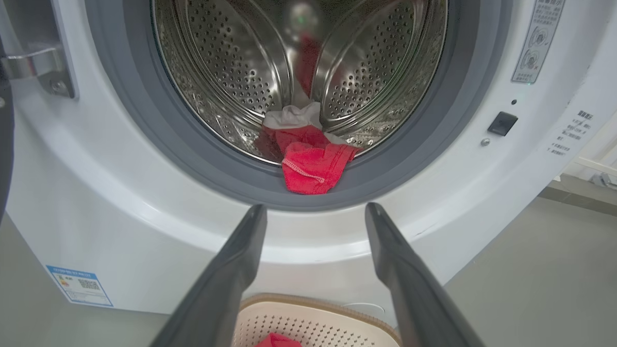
Question: How much larger is the depth of point <254, 46> than that of point <438, 240>? Measure in centimeters.
Answer: Looks like 21.3 cm.

Question: How much larger is the depth of point <321, 55> than that of point <542, 127>? Measure in centimeters.
Answer: Looks like 29.3 cm.

Question: How much larger is the depth of point <237, 101> than that of point <481, 103>? Measure in centimeters.
Answer: Looks like 35.8 cm.

Question: Estimate depth: point <111, 87>. Measure in centimeters.
Answer: Looks like 21.6 cm.

Question: What's the as-the-crow-flies distance from point <438, 240> to point <111, 87>? Measure in centimeters.
Answer: ~39.1 cm

